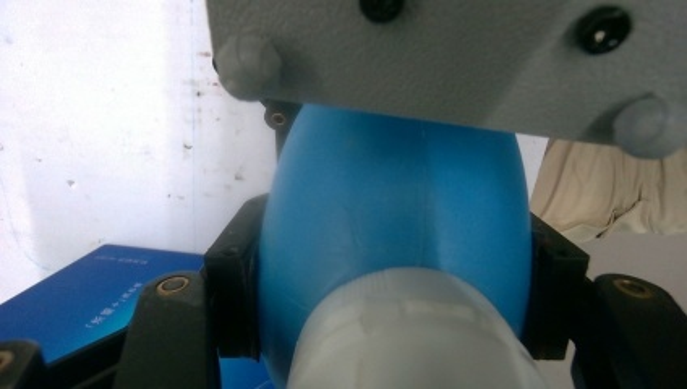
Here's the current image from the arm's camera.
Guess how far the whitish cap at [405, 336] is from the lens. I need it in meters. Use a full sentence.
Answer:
The whitish cap at [405, 336] is at a depth of 0.049 meters.
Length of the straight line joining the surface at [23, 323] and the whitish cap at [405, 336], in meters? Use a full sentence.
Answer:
The actual distance between the surface at [23, 323] and the whitish cap at [405, 336] is close to 0.292 meters.
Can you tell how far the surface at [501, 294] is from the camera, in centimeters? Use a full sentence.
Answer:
The surface at [501, 294] sits 7.1 centimeters from the camera.
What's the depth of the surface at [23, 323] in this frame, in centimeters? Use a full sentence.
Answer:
The z-distance from the camera to the surface at [23, 323] is 23.1 centimeters.
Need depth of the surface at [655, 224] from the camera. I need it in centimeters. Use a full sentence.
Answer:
Measured from the camera, the surface at [655, 224] is 44.6 centimeters away.
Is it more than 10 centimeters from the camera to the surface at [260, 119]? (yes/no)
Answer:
yes
